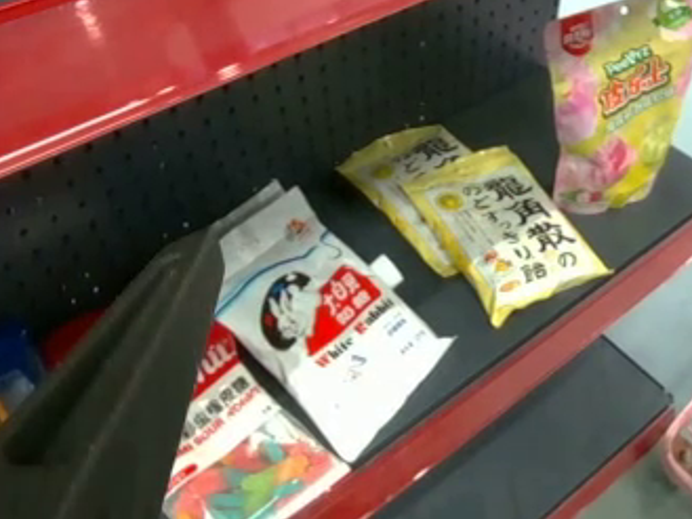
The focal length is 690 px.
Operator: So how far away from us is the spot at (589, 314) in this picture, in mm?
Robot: I'd estimate 627 millimeters.
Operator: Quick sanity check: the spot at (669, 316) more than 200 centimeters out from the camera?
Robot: No.
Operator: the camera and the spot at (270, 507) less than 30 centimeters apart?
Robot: No.
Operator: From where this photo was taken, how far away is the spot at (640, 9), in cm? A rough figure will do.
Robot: Roughly 60 centimeters from the viewpoint.
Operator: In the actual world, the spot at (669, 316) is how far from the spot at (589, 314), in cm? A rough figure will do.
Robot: 63 centimeters or so.
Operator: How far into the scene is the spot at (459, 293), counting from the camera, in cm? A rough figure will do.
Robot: Somewhere near 64 centimeters.
